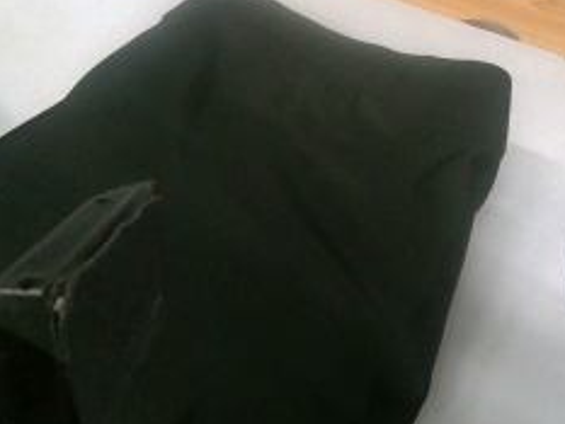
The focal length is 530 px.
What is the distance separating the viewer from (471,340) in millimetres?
175

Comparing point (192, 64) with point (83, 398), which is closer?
point (83, 398)

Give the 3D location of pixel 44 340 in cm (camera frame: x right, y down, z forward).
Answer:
(-2.8, 1.5, 6.4)

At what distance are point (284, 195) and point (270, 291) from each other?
3.5 cm

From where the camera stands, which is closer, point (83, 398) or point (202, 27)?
point (83, 398)

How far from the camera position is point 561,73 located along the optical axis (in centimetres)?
24.9

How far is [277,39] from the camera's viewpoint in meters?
0.216

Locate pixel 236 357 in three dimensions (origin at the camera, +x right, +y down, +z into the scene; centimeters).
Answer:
(-1.4, 4.5, 16.8)

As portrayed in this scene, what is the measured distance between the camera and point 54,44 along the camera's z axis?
11.32 inches

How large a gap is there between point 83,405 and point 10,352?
0.011 metres

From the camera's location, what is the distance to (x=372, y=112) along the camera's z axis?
19.1 centimetres

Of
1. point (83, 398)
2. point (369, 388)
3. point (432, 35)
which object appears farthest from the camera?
point (432, 35)

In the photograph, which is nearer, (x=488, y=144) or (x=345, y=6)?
(x=488, y=144)

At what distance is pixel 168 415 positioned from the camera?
16.2 cm

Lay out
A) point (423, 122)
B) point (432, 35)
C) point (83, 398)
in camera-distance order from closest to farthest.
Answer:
point (83, 398) → point (423, 122) → point (432, 35)

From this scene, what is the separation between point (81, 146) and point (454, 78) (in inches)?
5.97

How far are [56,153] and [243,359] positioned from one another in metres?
0.120

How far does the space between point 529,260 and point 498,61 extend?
11.7 centimetres

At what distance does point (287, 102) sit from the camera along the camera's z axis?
0.665 ft

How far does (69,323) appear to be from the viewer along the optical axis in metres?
0.065

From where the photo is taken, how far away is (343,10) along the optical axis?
290mm

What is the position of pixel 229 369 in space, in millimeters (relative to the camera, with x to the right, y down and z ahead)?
(-16, 48, 166)

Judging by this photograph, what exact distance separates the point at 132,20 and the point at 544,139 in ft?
0.741
